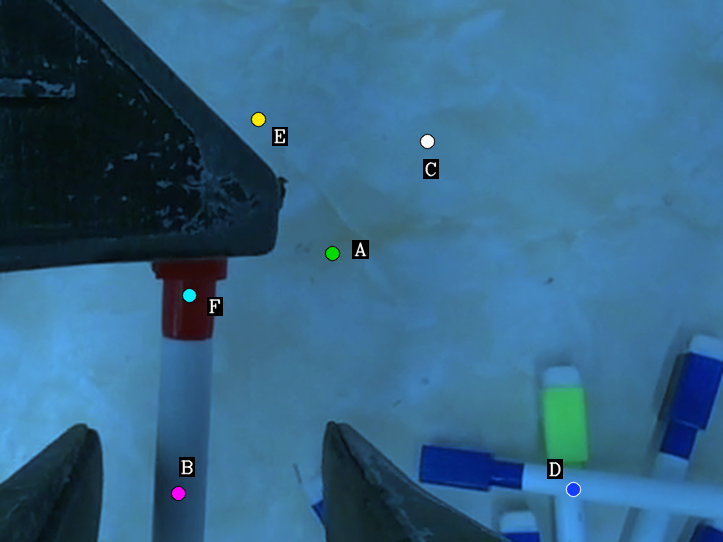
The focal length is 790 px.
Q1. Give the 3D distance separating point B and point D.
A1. 16.1 cm

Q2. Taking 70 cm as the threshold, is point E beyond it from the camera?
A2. no

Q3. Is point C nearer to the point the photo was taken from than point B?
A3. no

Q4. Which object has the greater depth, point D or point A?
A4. point A

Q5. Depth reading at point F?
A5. 12.6 cm

